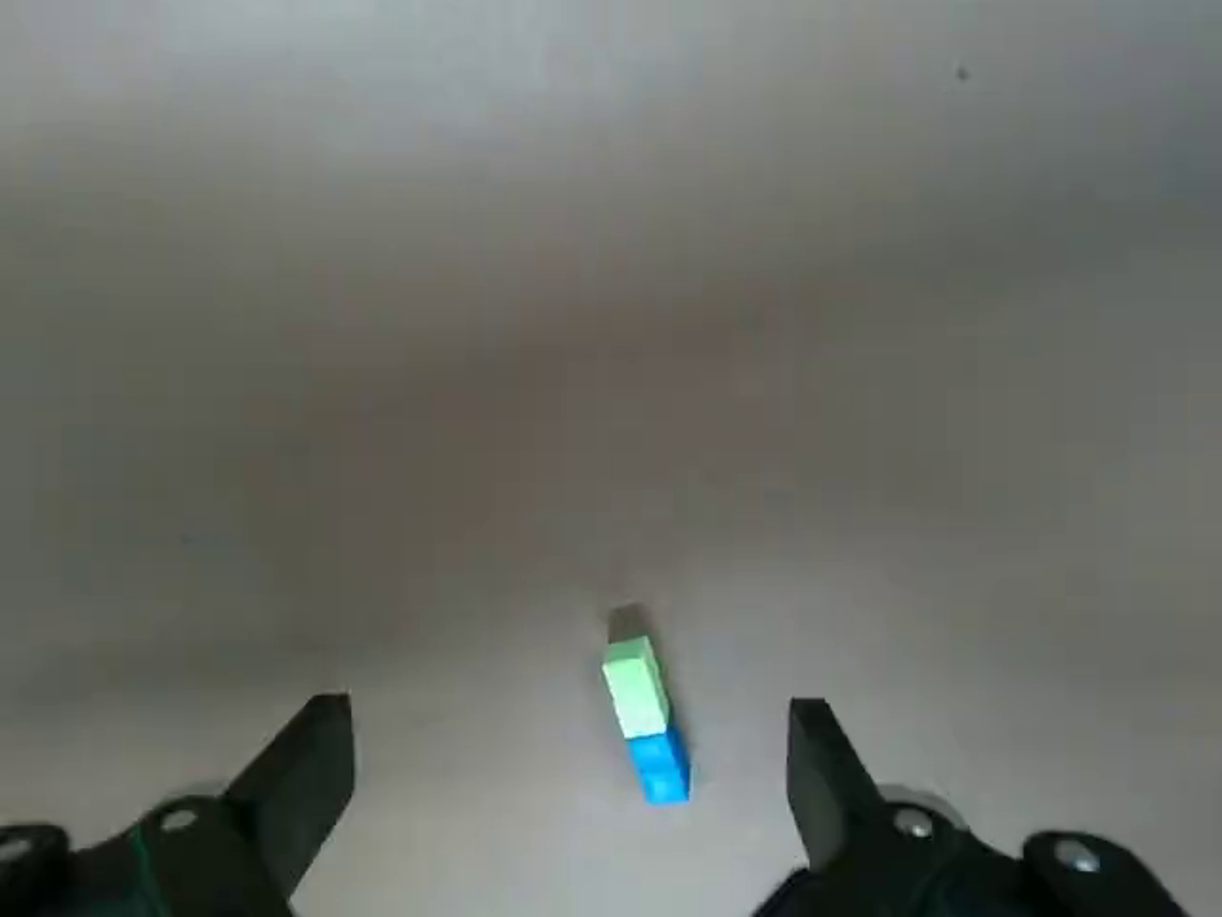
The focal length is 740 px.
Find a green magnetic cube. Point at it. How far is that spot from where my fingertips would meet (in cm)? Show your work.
Where the fingertips would meet: at (575, 709), depth: about 15.6 cm
Green magnetic cube: at (631, 663), depth: about 33.2 cm
Ahead = object depth - fingertip depth = 33.2 - 15.6 = 17.6 cm
Right of the fingertips: about 1.6 cm
Down from the fingertips: about 3.6 cm
Straight-line distance = sqrt(ahead^2 + right^2 + down^2) = sqrt(17.6^2 + 1.6^2 + 3.6^2) = 18.0 cm
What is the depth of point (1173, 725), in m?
0.323
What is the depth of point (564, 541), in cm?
33.6
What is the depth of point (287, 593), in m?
0.363
